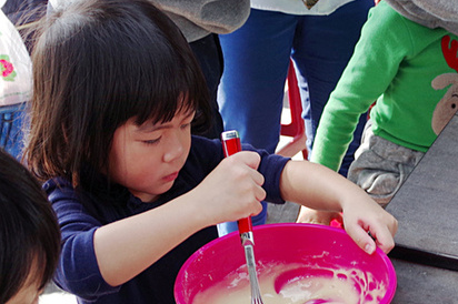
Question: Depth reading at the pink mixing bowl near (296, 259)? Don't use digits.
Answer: One hundred seventeen centimetres.

